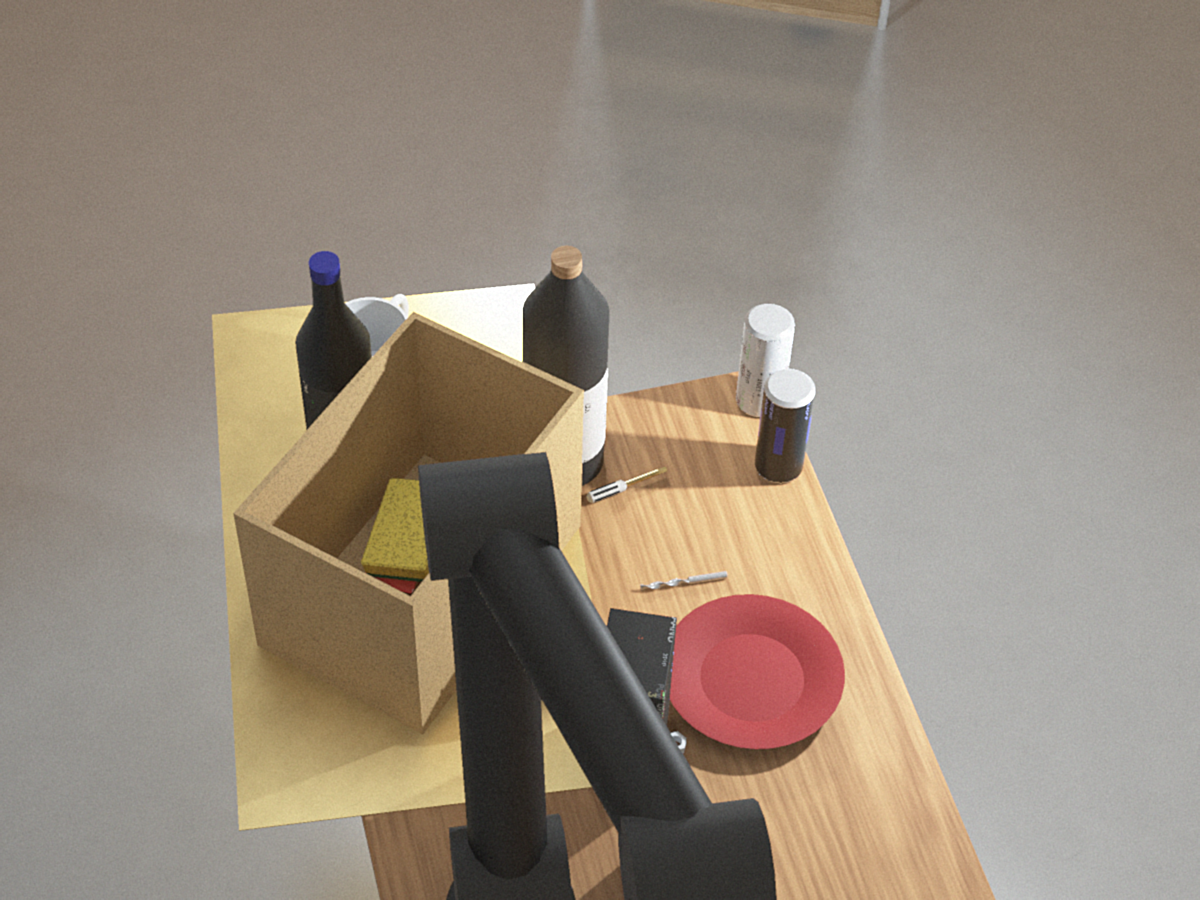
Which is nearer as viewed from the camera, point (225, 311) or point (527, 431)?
point (527, 431)

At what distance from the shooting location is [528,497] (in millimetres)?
1608

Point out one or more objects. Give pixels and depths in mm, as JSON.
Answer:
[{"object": "plate", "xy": [755, 671], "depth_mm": 2137}]

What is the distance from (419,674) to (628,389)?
129.9 cm

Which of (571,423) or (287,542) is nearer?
(287,542)

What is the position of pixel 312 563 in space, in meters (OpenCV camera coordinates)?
(-0.265, 0.105, 1.960)

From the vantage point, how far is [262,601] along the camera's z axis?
2070 millimetres

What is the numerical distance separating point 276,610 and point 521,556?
54.1 cm

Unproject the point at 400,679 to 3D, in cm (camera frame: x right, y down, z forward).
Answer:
(-19.0, 21.9, 202.8)

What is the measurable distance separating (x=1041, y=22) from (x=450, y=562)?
2534mm

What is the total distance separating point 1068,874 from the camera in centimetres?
274.6

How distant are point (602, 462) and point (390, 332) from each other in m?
0.284

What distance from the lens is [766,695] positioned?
2.120 meters

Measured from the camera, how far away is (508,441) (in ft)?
7.211

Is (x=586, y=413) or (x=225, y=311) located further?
(x=225, y=311)

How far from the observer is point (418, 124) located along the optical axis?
361.3 centimetres

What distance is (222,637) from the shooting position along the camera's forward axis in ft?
9.668

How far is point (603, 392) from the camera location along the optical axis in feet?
7.207
